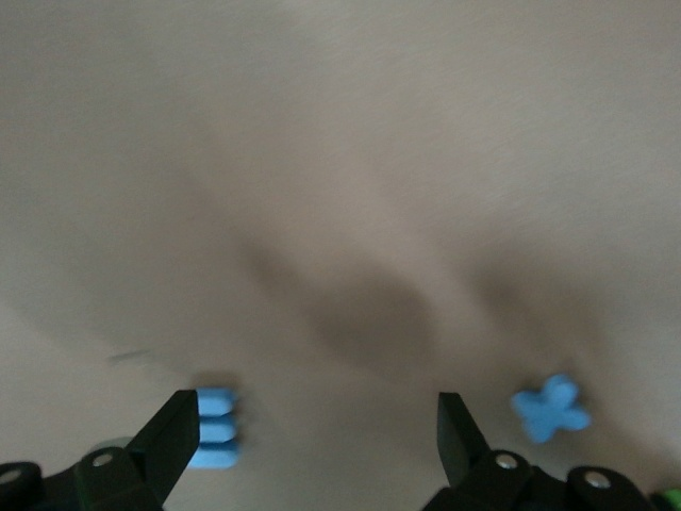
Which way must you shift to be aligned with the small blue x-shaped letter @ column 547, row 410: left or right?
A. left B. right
B
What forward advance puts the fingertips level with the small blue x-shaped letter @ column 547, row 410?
0.7 cm
